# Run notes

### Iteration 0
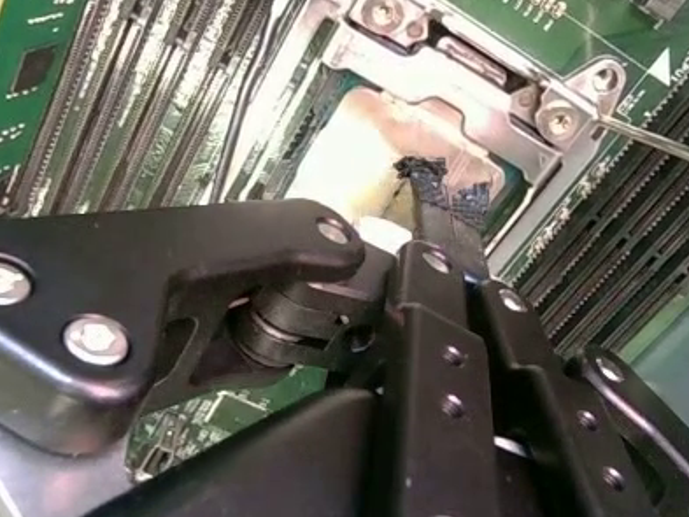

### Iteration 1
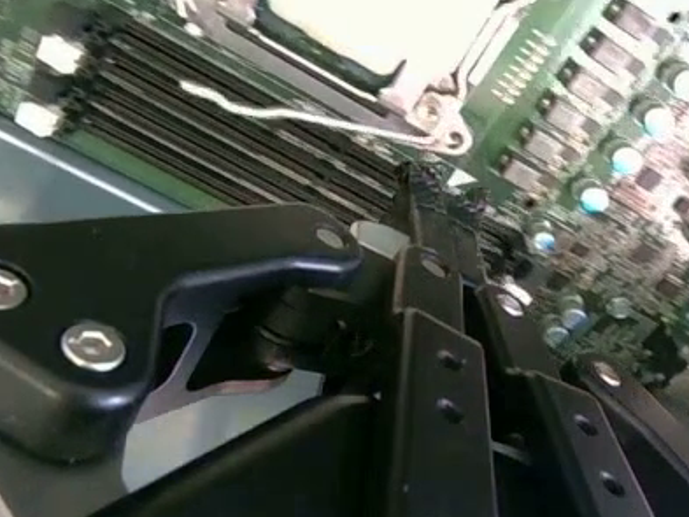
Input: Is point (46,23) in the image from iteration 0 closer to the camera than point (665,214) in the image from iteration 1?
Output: yes
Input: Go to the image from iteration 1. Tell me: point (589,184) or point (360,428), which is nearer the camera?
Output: point (360,428)
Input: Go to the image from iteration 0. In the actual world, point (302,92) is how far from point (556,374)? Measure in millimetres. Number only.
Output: 86
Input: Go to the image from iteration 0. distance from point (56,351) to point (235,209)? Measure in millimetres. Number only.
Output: 43
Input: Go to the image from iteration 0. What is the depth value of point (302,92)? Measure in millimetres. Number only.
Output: 156
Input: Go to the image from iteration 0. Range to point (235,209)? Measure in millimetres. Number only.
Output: 106
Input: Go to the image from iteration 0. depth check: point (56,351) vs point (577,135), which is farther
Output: point (577,135)
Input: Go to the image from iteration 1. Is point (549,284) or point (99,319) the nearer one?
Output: point (99,319)
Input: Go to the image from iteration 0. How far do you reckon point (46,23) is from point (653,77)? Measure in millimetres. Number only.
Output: 128
